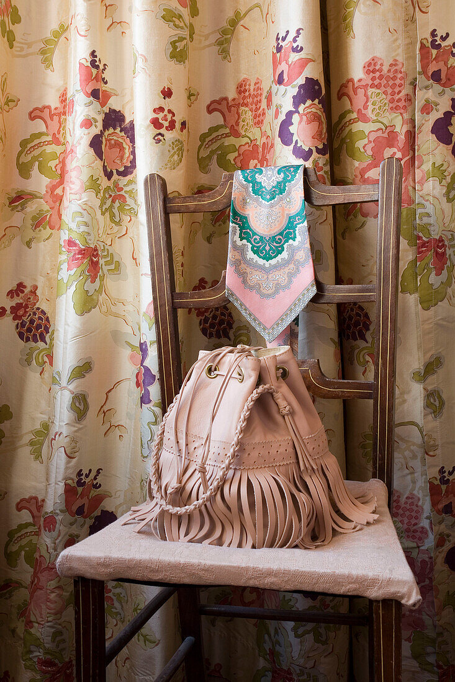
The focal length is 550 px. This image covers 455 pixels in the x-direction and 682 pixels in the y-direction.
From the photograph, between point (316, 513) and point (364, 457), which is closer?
point (316, 513)

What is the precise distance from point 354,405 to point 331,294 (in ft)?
0.84

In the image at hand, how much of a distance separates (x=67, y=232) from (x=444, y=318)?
69 centimetres

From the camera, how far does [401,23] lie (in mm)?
937

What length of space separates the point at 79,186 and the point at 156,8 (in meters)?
0.34

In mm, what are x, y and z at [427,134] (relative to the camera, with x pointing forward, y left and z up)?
(935, -338, 350)

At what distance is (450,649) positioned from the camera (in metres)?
0.94

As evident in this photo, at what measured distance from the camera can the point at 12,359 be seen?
1.06m

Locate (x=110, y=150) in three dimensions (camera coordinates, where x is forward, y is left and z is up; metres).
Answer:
(1.05, 0.22, 0.36)

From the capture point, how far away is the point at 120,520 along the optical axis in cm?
70

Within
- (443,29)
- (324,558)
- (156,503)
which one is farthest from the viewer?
(443,29)

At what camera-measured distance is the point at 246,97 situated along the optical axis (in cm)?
105

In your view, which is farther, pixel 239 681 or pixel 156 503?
pixel 239 681

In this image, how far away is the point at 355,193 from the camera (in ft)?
2.73

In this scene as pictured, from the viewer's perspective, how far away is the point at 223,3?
106 centimetres

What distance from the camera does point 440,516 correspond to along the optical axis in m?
0.94

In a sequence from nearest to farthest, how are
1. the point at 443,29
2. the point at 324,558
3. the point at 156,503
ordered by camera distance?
the point at 324,558 < the point at 156,503 < the point at 443,29

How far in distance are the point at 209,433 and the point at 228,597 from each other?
1.86ft

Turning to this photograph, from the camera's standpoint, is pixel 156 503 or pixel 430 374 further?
pixel 430 374

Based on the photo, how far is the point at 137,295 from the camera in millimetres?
1067

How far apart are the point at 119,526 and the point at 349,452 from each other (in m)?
0.49

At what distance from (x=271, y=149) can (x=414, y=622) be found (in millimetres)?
880

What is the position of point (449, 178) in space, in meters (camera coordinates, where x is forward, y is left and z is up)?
(0.93, -0.37, 0.27)
